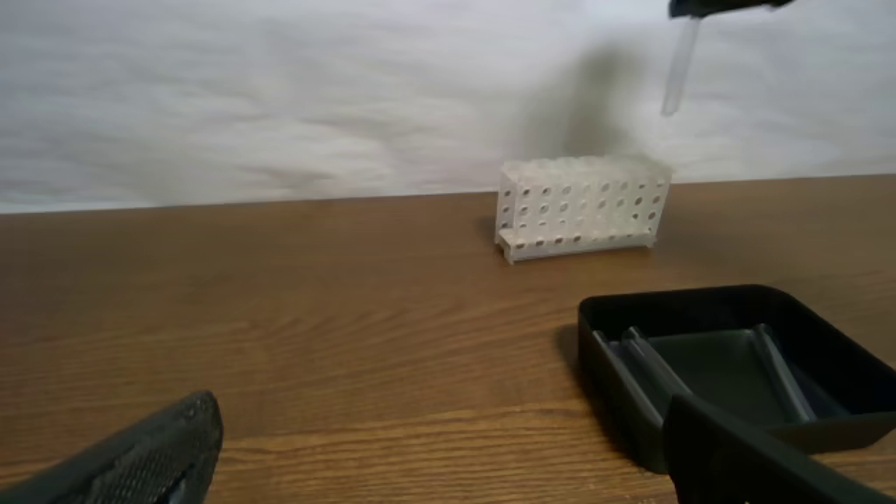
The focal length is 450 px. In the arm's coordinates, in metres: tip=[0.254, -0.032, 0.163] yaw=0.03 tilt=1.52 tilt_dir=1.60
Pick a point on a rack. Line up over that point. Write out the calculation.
Rack: pixel (581, 207)
Going straight down, the gripper lands: below the picture
Gap right in the picture ≈ 0.139 m
Gap up in the picture ≈ 0.373 m
Picture right, in the arm's axes = (cos(yaw), sin(yaw)) = (cos(0.03), sin(0.03)) = (1.000, 0.030)
Picture up, in the arm's axes = (-sin(yaw), cos(yaw)) = (-0.030, 1.000)
Move = gap right × picture right + gap up × picture up = 0.139 × (1.000, 0.030) + 0.373 × (-0.030, 1.000) = (0.128, 0.377) m
New position = tip + move = (0.254, -0.032) + (0.128, 0.377) = (0.382, 0.345) m
Length of the move = √(0.128² + 0.377²) = 0.398 m
Lined up before moving (within 0.02 m)? 0.398 ≥ 0.02, so no
